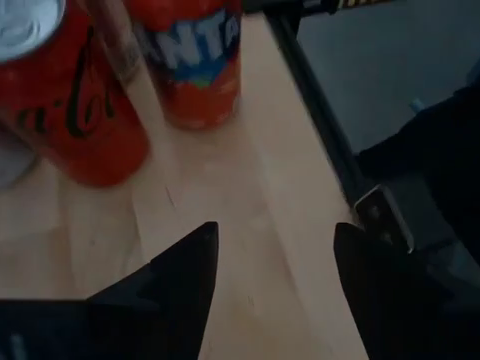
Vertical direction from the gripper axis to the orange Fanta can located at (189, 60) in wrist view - up
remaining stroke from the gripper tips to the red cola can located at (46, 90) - 5.0 centimetres
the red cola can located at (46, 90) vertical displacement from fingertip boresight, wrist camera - 4.5 centimetres up
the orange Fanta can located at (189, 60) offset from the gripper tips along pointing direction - 9.9 centimetres
